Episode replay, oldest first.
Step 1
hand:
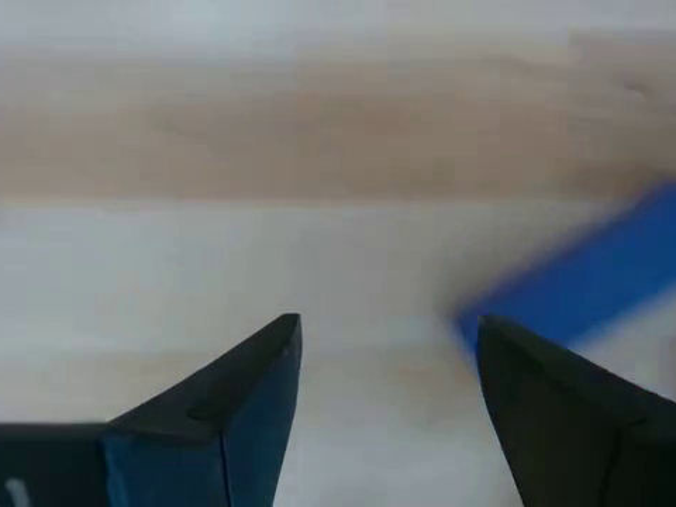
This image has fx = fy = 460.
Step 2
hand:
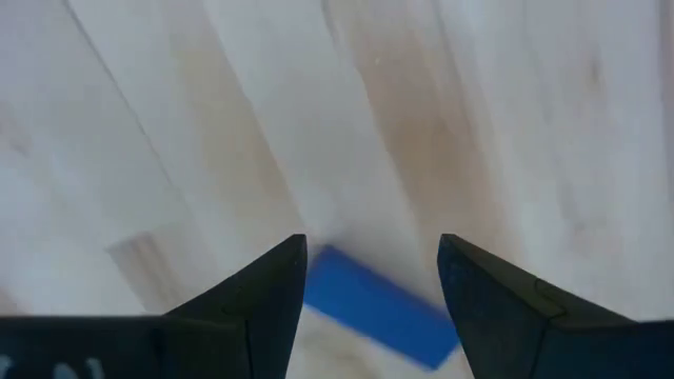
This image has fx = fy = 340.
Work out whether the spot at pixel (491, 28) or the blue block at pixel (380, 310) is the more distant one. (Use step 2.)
the blue block at pixel (380, 310)
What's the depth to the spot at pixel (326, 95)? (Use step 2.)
134 mm
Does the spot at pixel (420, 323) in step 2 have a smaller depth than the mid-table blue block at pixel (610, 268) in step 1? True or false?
false
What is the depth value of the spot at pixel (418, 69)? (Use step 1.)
123 mm
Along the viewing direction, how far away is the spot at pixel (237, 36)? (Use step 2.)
127 mm
